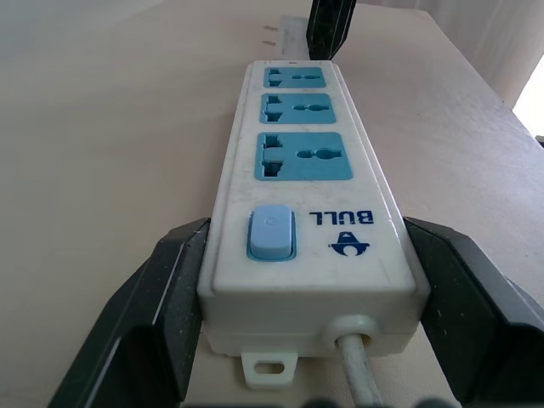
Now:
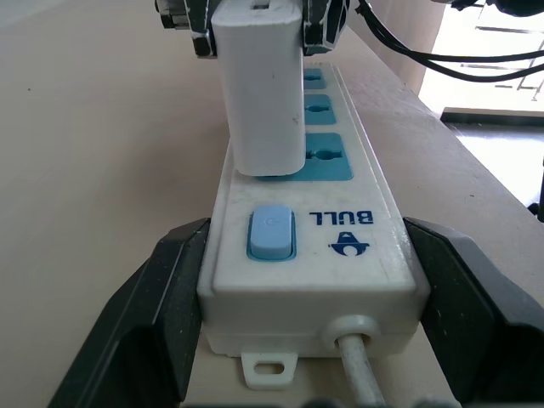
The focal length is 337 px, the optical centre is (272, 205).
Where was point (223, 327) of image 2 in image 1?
on the gripper
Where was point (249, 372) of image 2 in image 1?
moved
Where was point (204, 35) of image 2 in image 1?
moved
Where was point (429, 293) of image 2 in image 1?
on the gripper
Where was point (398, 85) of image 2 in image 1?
[495, 102]
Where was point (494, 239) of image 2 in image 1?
out of view
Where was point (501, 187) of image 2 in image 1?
out of view
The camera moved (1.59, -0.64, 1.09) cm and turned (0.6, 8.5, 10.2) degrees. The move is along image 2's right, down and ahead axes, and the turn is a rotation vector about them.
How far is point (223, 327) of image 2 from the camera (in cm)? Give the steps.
In image 1: it moves with the camera, so can't triangulate
Depth ~ 8.7 cm
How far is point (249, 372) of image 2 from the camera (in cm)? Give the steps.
In image 1: it moved, so can't triangulate
Depth ~ 9.3 cm
